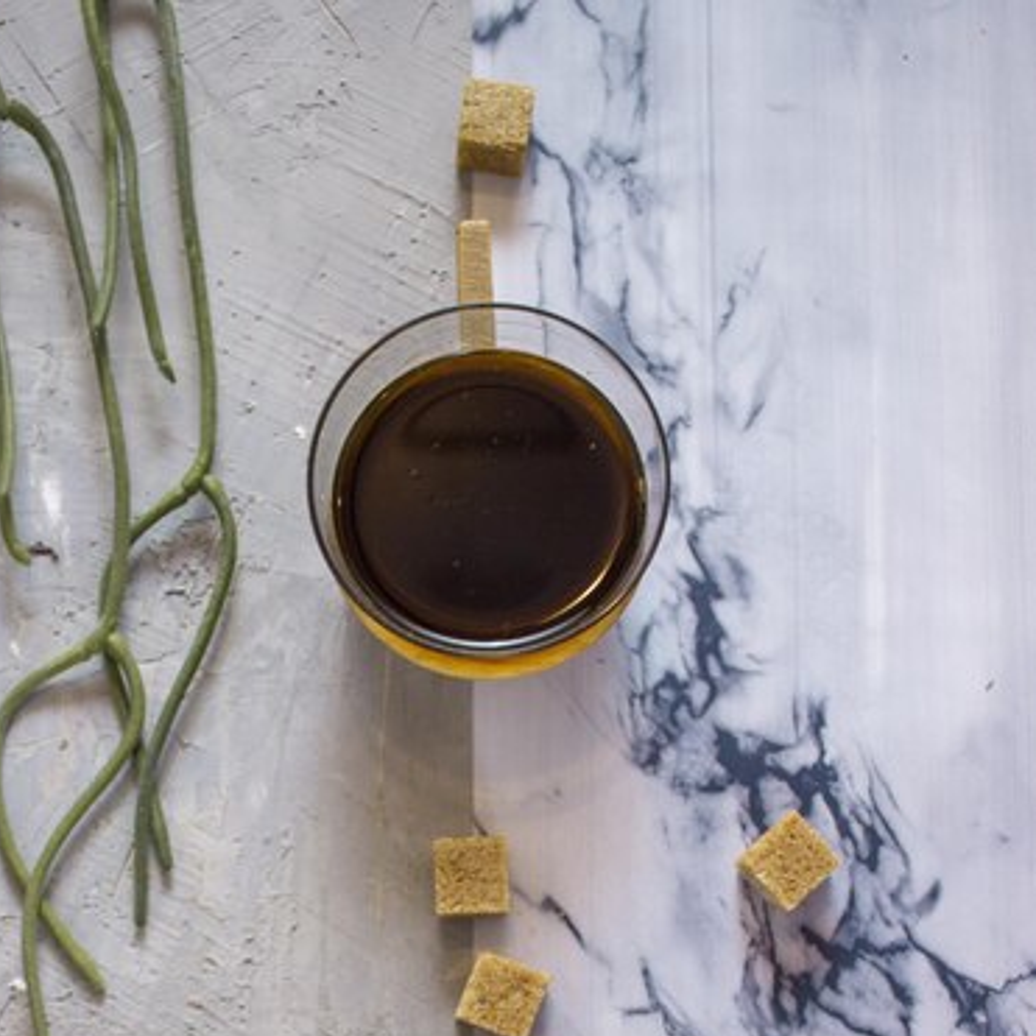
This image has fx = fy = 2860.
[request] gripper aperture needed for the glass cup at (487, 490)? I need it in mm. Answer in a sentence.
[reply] The estimated width of the glass cup at (487, 490) is 76 mm.
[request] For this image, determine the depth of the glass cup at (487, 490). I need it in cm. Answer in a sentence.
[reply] Seen from the camera, the glass cup at (487, 490) lies at a depth of 60.2 cm.
